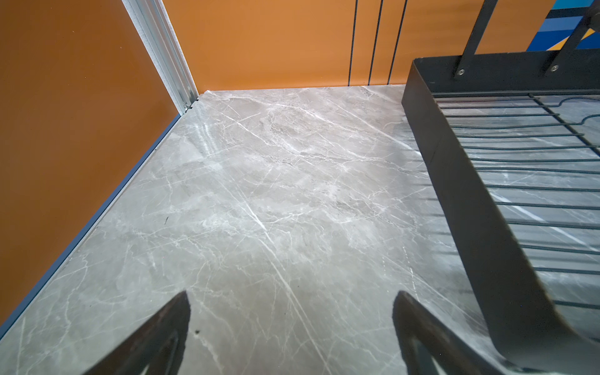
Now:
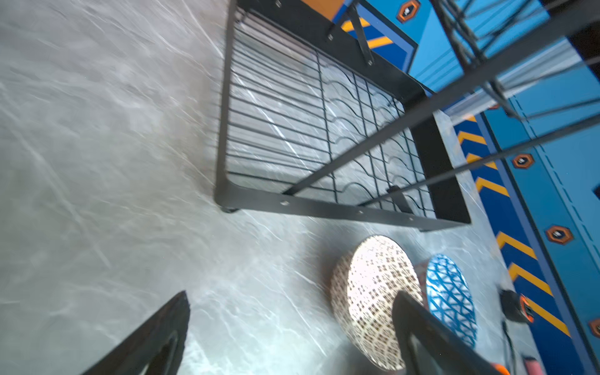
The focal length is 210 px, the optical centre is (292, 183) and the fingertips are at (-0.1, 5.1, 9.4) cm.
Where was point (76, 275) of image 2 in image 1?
out of view
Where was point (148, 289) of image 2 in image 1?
out of view
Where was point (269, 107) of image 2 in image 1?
[492, 182]
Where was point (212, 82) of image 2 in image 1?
[408, 176]
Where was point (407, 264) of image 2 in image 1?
out of view
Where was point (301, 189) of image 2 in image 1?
out of view
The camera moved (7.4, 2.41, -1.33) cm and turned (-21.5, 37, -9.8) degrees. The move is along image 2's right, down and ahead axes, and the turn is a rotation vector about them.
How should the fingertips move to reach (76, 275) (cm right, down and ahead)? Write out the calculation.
Match in image 1: out of view, so can't triangulate
Depth ≈ 14.9 cm
Right of the camera ≈ -15.4 cm
Down from the camera ≈ 6.1 cm
Offset = (right, down, depth) − fingertips = (-15.4, 6.1, 14.9) − (-0.1, 5.1, 9.4) = (-15.3, 1.0, 5.5) cm
Between the fingers? no
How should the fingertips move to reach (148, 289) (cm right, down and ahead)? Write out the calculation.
Match in image 1: out of view, so can't triangulate
Depth ≈ 16.7 cm
Right of the camera ≈ -11.4 cm
Down from the camera ≈ 7.9 cm
Offset = (right, down, depth) − fingertips = (-11.4, 7.9, 16.7) − (-0.1, 5.1, 9.4) = (-11.3, 2.8, 7.3) cm
Between the fingers? no
